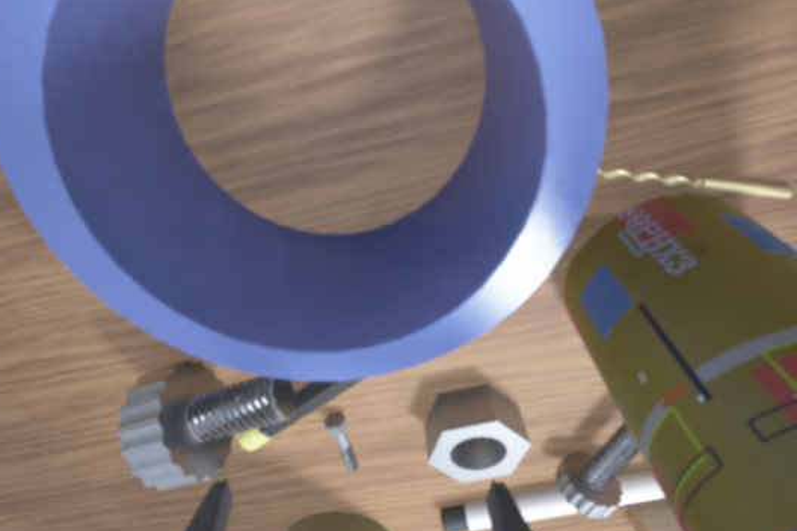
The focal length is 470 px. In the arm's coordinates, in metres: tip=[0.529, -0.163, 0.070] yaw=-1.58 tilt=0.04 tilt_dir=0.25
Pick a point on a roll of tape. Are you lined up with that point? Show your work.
Roll of tape: at (145, 187)
Going straight down, the gripper lands at: (363, 364)
Gap right in the image ≈ -0.046 m
Gap up in the image ≈ 0.070 m
Image right, in the arm's axes = (cos(yaw), sin(yaw)) = (cos(-1.58), sin(-1.58)) = (-0.009, -1.000)
Image up, in the arm's axes = (-sin(yaw), cos(yaw)) = (1.000, -0.009)
Move = gap right × image right + gap up × image up = -0.046 × (-0.009, -1.000) + 0.070 × (1.000, -0.009) = (0.070, 0.045) m
Target = tip + move = (0.529, -0.163) + (0.070, 0.045) = (0.599, -0.118) m
Length of the move = √(0.070² + 0.045²) = 0.083 m
Lined up (within 0.02 m)? 0.083 ≥ 0.02, so no
